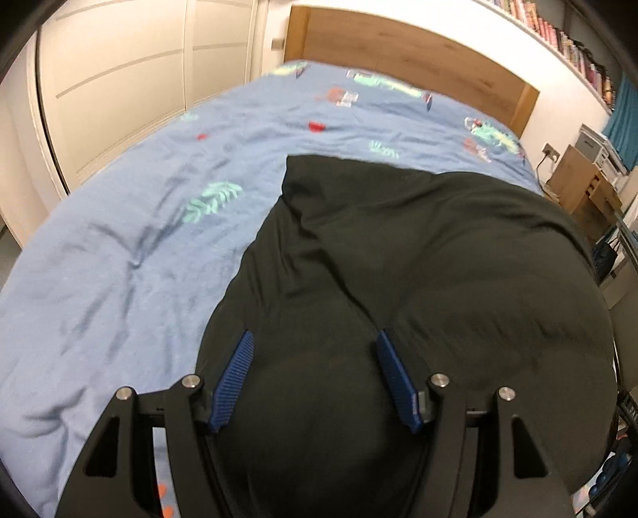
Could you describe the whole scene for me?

This is a bedroom with a bed covered in blue patterned bedding and a wooden headboard against a white wall. A large, dark, puffy piece of fabric lies across the bed, with black gripper fingers with blue pads in front of it. White paneled doors are on the left, and a shelf of books runs along the upper right.

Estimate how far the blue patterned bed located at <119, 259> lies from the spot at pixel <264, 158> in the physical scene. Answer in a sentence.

That's roughly 28.9 cm.

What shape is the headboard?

The headboard looks like a long, flat rectangle.

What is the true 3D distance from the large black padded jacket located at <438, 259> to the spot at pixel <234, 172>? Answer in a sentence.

It comes to 33.5 cm.

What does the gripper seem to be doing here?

Handling or folding dark fabric

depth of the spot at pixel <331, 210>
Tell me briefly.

About 18.2 cm from the camera.

